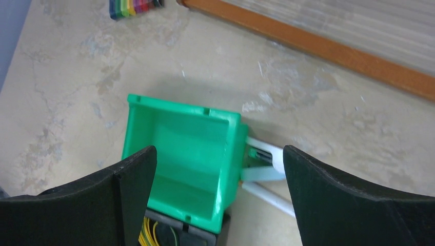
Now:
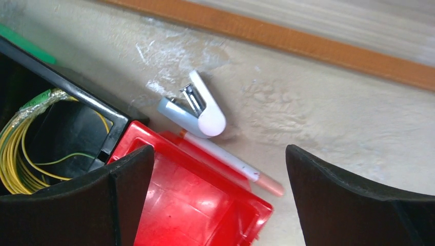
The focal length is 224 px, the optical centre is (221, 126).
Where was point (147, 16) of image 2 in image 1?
[273, 41]
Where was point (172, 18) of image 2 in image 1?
[295, 45]
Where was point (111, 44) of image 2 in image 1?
[239, 58]
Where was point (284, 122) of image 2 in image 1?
[380, 153]
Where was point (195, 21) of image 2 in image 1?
[315, 50]
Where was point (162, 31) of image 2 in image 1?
[282, 53]
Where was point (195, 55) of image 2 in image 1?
[306, 77]
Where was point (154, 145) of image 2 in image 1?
moved
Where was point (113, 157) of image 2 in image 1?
moved
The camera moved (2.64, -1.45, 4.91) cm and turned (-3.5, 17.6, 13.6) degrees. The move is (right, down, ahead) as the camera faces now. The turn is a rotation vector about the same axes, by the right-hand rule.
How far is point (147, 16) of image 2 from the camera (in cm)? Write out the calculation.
Same point in image 1: (273, 41)
Lens distortion: small
Corrected for the turn = (273, 41) rotated by (3.5, -17.6, -13.6) degrees = (181, 24)
Shift in x = 181 - 147 = 34 px
Pixels from centre = 181 - 221 = -40 px
Depth = (focal length × move right - pixels from centre × move ahead) / shift = (224 × 2.64 - (-40) × 4.91) / 34 = (591.36 - (-196.4)) / 34 = 787.76 / 34 = 23.2 cm
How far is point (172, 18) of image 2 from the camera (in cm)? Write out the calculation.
Same point in image 1: (295, 45)
Lens distortion: small
Corrected for the turn = (295, 45) rotated by (3.5, -17.6, -13.6) degrees = (203, 26)
Shift in x = 203 - 172 = 31 px
Pixels from centre = 203 - 221 = -18 px
Depth = (focal length × move right - pixels from centre × move ahead) / shift = (224 × 2.64 - (-18) × 4.91) / 31 = (591.36 - (-88.38)) / 31 = 679.74 / 31 = 21.9 cm
